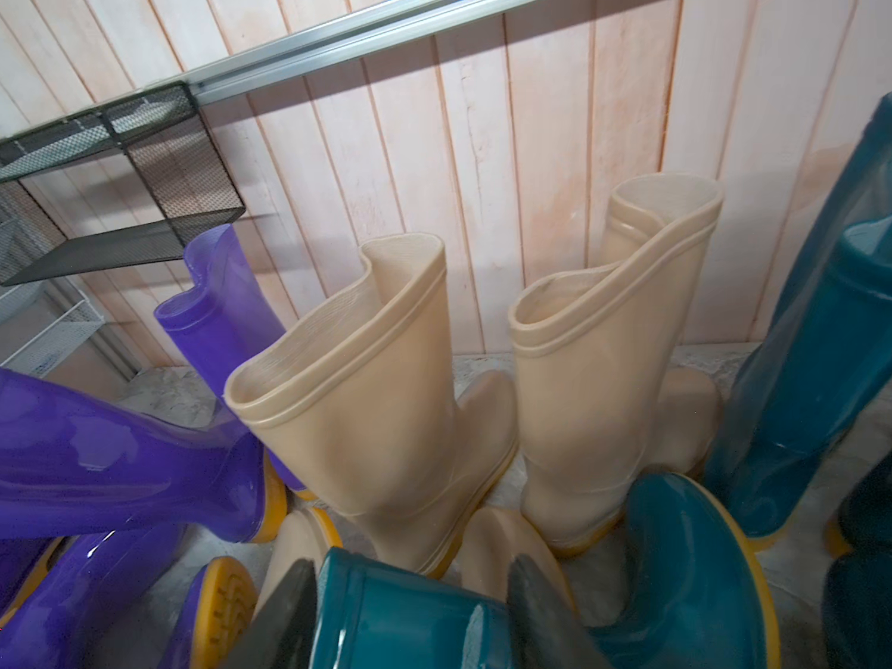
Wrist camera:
Would pushing the corner teal boot @ [876, 614] to the right, as seen from the camera, move it toward the purple boot @ [50, 463]?
no
Were the purple boot @ [50, 463] dragged directly toward the gripper, would it drift left or right in this view?
right
Suppose the planner mirrors the frame horizontally. Which side, right or left, holds the corner teal boot @ [876, 614]?
left
If someone wants the gripper to touch the dark teal boot @ [885, 251], which way, right or left, should they move it in the camera's view?
right
Applying a synthetic depth-of-field filter focused right near the lens, which would lose less detail, the dark teal boot @ [885, 251] or the purple boot @ [50, 463]?
the dark teal boot
